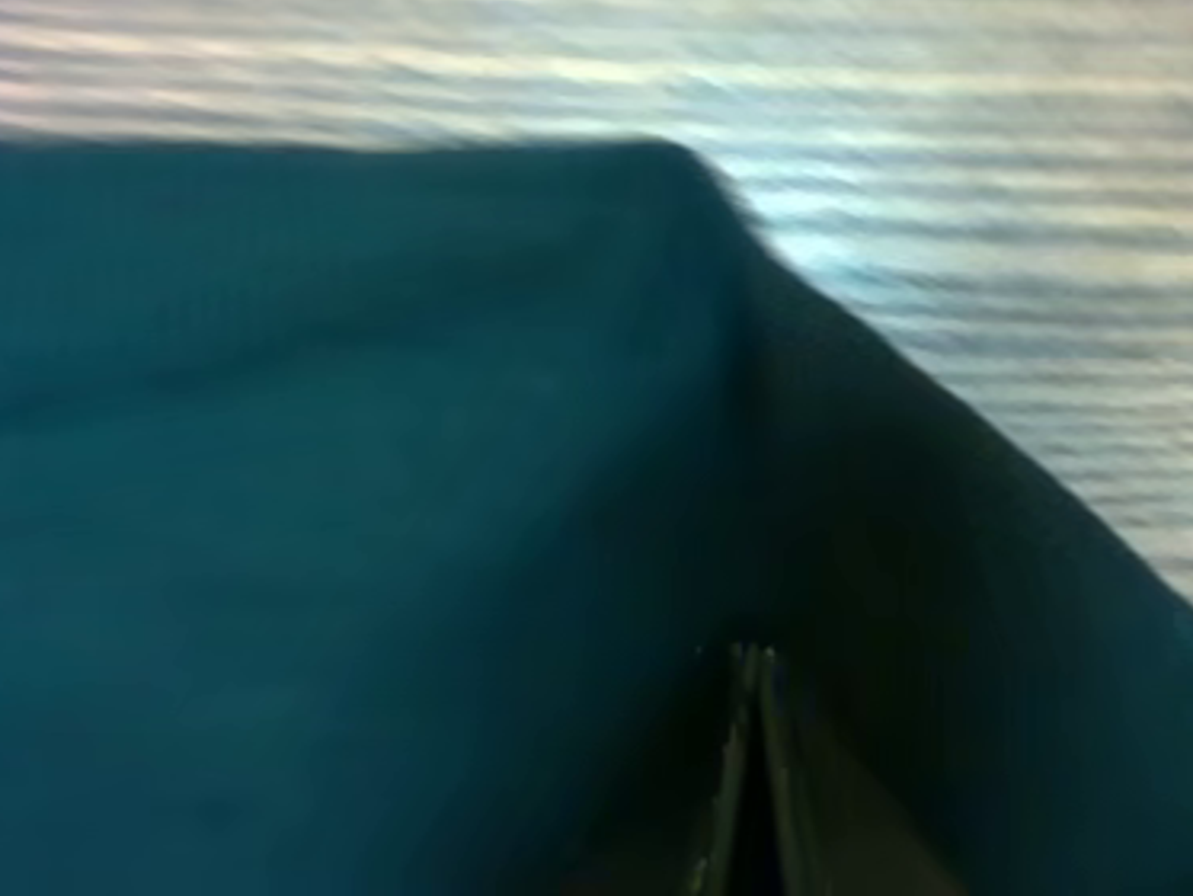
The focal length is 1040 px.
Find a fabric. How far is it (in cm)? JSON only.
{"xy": [299, 462], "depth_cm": 12.8}
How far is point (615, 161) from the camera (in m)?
0.134
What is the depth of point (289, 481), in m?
0.127
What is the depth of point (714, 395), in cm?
12.9
